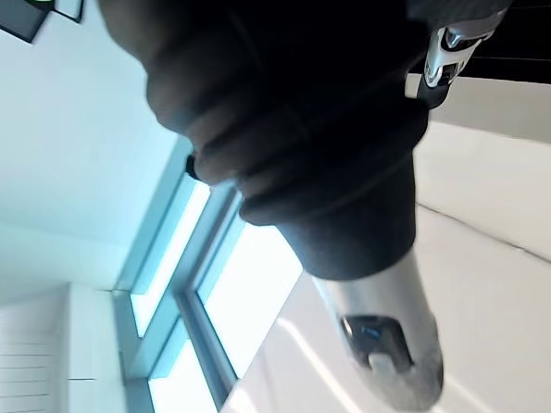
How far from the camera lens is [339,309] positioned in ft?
0.266

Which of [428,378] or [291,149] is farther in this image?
[428,378]

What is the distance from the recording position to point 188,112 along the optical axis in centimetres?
7.2

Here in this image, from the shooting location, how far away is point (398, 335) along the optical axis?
0.085 m

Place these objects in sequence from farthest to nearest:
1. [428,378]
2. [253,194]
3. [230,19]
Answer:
[428,378], [253,194], [230,19]

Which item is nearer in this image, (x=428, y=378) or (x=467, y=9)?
(x=467, y=9)

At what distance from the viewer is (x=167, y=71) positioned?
6.5 centimetres

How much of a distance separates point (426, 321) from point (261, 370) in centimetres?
83.6

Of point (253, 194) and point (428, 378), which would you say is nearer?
point (253, 194)

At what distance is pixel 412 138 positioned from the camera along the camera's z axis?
63mm

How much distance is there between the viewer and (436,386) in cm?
12.1

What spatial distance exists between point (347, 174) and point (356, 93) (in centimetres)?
1.9

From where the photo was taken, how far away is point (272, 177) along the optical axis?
0.225 ft

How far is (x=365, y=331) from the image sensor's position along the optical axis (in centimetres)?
8.1

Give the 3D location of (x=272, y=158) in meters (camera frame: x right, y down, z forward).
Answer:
(-0.001, -0.011, 0.068)

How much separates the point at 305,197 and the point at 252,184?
0.016 metres

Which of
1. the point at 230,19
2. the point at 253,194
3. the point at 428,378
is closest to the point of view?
the point at 230,19

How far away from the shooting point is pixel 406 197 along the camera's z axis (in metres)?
0.079

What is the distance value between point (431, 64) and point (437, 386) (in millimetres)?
167

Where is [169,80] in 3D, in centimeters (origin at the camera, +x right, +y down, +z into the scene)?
(-2.6, -3.0, 6.7)

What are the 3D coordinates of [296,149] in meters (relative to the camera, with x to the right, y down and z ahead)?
(0.005, -0.013, 0.064)

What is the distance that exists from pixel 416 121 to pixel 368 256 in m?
0.033

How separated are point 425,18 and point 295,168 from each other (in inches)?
1.64
